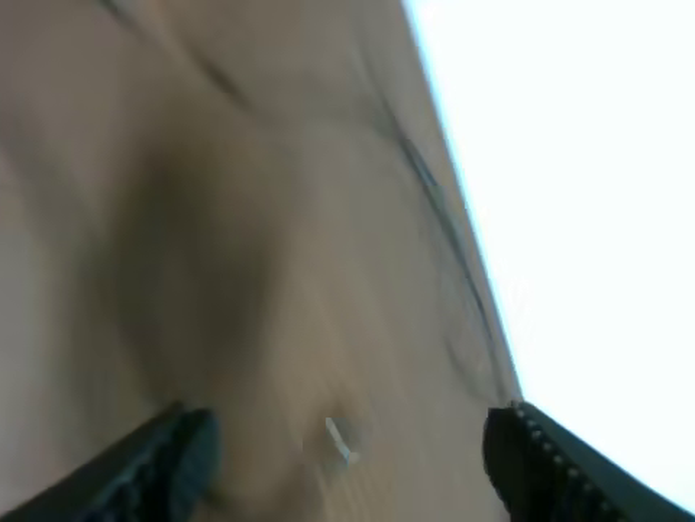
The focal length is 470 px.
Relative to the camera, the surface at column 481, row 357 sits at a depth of 58.0 cm.
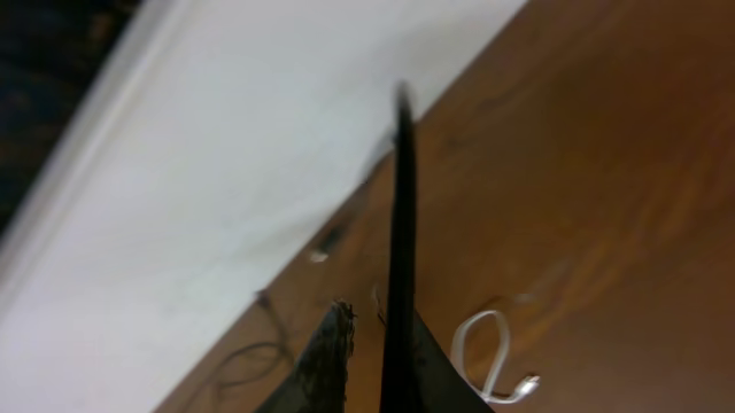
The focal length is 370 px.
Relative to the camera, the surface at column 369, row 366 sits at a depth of 53.7 cm.
